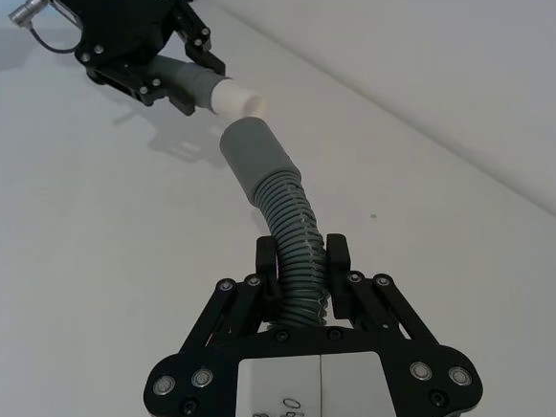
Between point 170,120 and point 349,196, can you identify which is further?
point 170,120

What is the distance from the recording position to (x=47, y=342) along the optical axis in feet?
0.834

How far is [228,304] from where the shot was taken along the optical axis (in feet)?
0.476

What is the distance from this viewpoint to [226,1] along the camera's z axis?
2.063 ft

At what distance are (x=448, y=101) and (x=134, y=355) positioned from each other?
38.0cm

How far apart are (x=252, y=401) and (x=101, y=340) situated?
7.74 inches

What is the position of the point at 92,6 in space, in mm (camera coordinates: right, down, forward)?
(-120, -131, 244)

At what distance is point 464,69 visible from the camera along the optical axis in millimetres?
366

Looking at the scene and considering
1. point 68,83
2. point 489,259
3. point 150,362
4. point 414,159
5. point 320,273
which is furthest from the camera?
point 68,83

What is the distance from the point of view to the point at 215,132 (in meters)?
0.408

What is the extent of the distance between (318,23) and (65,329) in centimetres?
44.2

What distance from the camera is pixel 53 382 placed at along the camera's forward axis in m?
0.237

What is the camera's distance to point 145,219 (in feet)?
1.071

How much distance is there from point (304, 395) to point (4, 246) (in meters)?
0.311

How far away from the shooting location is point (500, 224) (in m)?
0.326

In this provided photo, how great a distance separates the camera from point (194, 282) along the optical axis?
0.285 meters

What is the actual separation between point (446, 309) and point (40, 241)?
32.5 cm

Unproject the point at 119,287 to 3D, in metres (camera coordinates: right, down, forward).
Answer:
(-0.119, 0.059, 0.282)

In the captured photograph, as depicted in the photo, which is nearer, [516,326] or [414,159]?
[516,326]

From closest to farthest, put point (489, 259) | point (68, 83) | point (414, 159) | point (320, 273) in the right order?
point (320, 273) → point (489, 259) → point (414, 159) → point (68, 83)

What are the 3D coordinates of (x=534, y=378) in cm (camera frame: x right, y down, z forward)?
(16.8, 11.2, 24.0)

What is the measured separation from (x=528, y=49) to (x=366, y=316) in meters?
0.308

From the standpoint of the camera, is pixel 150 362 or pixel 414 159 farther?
pixel 414 159
